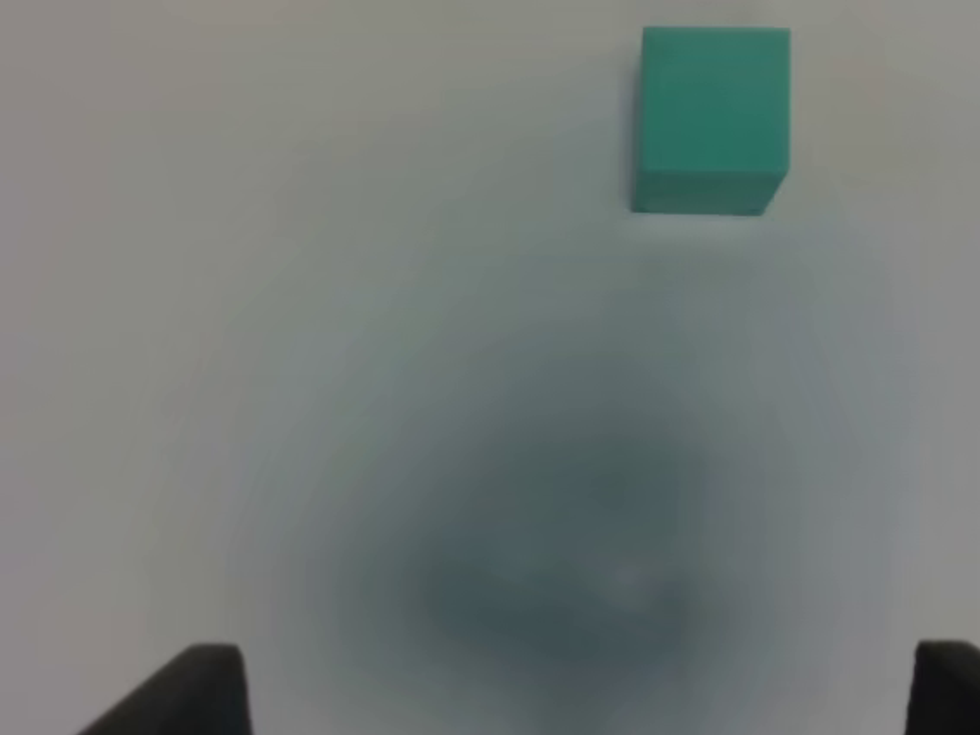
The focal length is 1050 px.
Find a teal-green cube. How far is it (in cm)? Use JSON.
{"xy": [716, 85], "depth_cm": 29.6}
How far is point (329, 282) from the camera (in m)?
0.332
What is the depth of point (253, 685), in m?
0.317
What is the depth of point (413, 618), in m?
0.316
